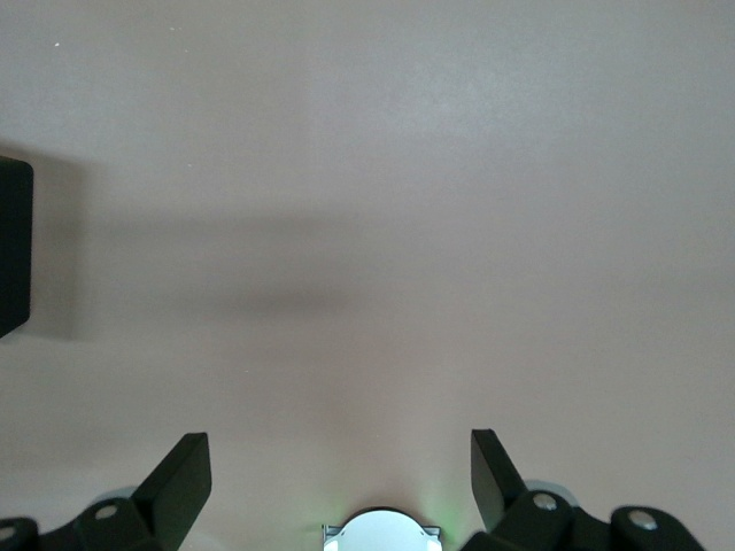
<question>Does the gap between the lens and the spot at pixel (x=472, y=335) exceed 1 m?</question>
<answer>No.</answer>
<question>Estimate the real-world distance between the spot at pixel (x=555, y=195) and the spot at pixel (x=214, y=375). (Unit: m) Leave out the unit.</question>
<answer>0.523</answer>
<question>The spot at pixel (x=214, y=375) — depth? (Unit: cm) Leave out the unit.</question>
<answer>63.2</answer>
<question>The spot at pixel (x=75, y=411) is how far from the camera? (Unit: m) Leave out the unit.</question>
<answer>0.648</answer>
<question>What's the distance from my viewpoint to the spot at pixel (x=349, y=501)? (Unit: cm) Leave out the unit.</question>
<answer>68.9</answer>
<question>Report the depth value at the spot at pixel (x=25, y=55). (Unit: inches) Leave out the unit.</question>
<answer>20.5</answer>
